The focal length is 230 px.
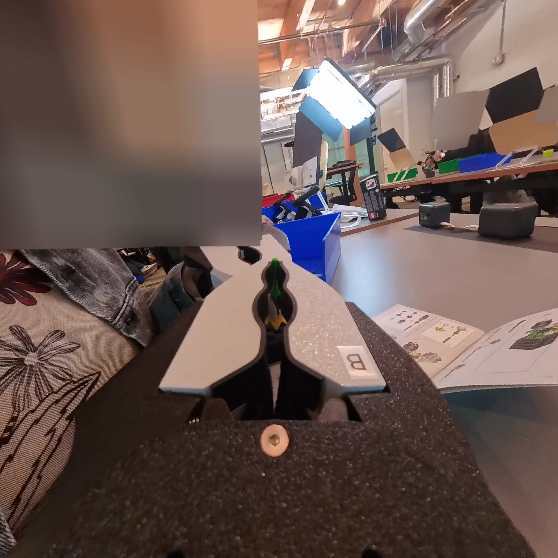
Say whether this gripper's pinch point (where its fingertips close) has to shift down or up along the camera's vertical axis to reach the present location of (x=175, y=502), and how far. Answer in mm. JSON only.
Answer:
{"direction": "down", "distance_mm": 48}

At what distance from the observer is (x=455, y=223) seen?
2.040 feet

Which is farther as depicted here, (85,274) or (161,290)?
(161,290)

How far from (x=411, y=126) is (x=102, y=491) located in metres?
6.594

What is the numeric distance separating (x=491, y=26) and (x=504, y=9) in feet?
0.676

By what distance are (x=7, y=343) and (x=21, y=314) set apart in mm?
25

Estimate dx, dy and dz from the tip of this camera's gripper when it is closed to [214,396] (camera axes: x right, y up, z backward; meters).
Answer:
(-0.016, -0.040, 0.081)

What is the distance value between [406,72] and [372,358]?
6194 mm

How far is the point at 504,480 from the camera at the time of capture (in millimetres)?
133

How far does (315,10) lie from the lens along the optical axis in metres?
3.650

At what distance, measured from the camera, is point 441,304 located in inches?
11.90

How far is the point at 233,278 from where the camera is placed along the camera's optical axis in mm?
110

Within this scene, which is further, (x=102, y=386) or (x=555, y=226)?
(x=555, y=226)

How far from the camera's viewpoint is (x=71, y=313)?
20.0cm

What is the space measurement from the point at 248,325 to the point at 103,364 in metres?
0.195

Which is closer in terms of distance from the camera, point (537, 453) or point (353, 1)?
point (537, 453)

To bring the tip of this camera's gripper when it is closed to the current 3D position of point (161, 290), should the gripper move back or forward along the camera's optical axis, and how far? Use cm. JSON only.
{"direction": "forward", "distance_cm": 14.7}

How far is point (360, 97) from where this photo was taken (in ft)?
2.969

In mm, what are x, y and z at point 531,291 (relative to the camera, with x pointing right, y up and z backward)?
(308, -15, -286)

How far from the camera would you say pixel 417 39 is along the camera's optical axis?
3.664 meters

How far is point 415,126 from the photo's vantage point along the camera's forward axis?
4991 mm

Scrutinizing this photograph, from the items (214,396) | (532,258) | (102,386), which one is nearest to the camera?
(214,396)

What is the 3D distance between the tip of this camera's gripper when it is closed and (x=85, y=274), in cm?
20.1

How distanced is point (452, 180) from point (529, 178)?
423 millimetres

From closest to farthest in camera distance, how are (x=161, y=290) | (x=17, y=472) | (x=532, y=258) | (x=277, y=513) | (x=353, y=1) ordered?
1. (x=277, y=513)
2. (x=17, y=472)
3. (x=161, y=290)
4. (x=532, y=258)
5. (x=353, y=1)

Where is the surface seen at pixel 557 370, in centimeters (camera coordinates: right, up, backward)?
(13.7, -4.5, -11.6)

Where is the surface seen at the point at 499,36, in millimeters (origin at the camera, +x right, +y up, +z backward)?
(3426, 3760, -3634)
